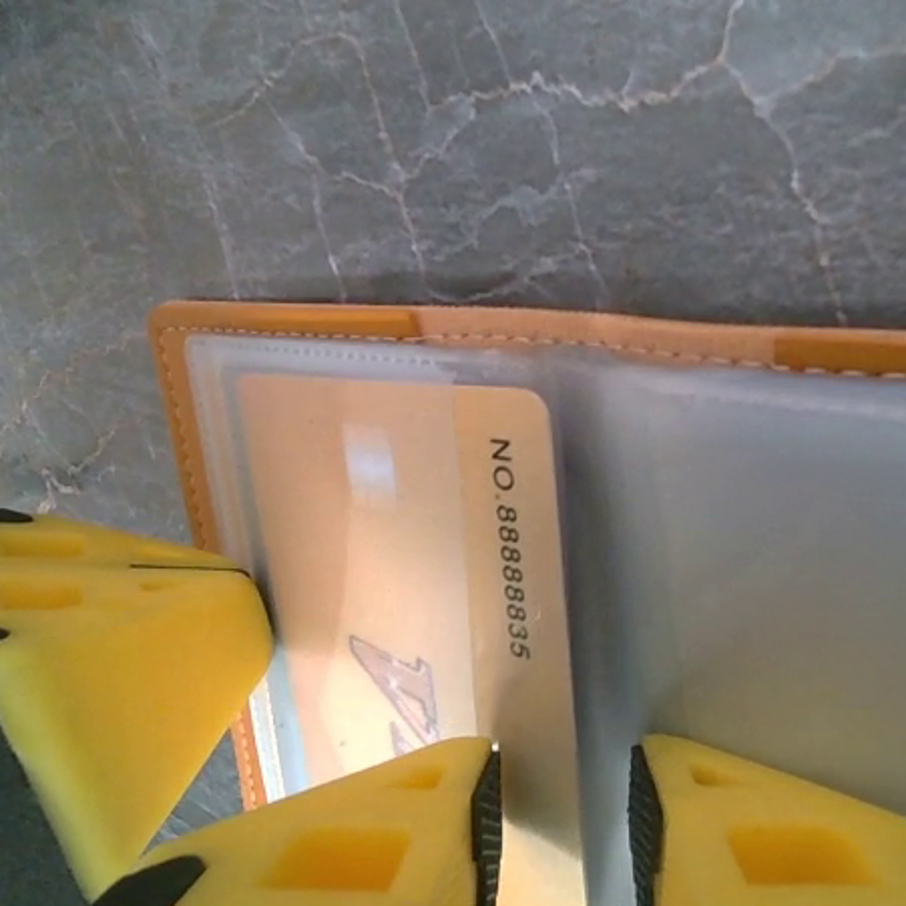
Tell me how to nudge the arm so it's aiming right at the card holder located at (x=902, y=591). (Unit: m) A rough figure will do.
right: 0.03m and up: 0.03m
